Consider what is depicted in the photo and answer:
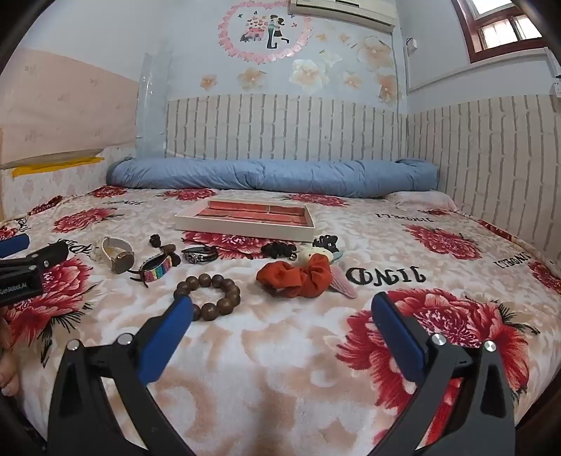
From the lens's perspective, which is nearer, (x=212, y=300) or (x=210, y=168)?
(x=212, y=300)

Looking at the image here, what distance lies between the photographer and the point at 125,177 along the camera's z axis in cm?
102.9

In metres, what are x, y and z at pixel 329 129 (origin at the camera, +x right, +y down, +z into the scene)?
(0.338, -0.704, 1.375)

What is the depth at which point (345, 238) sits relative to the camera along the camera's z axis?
501 mm

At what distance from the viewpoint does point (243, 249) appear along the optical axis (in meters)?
0.430

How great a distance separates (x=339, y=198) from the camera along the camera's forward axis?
1.013m

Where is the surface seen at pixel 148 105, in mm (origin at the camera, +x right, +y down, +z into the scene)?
(-1033, -975, 1242)

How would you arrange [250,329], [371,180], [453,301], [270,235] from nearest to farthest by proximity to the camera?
[250,329] < [453,301] < [270,235] < [371,180]

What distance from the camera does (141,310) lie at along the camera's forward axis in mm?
211

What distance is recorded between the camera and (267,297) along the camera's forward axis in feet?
0.879

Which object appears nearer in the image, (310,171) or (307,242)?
(307,242)

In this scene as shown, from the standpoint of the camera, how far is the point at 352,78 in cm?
123.7

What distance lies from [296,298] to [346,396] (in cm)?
15.3

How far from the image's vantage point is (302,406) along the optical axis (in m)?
0.123

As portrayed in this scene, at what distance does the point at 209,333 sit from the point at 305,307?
0.121 metres

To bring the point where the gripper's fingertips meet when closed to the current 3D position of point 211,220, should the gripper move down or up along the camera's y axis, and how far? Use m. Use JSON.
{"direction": "up", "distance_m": 0.057}

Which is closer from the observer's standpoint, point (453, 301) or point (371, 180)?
point (453, 301)

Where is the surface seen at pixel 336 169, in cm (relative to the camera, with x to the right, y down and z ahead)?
(29.0, -31.8, 108.8)

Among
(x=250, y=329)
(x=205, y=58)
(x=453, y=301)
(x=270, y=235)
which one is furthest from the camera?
(x=205, y=58)

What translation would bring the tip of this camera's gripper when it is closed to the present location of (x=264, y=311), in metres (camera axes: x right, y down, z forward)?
(-0.020, 0.058, 0.110)

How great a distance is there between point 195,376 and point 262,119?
1501 mm

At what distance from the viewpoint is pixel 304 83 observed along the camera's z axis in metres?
1.264

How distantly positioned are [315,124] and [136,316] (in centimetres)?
149.3

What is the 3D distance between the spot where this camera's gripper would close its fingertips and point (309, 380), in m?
0.093

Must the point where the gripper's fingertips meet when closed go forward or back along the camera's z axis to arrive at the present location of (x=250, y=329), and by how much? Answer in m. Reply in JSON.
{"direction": "forward", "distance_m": 0.074}

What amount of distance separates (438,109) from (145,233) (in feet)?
5.242

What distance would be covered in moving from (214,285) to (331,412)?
223mm
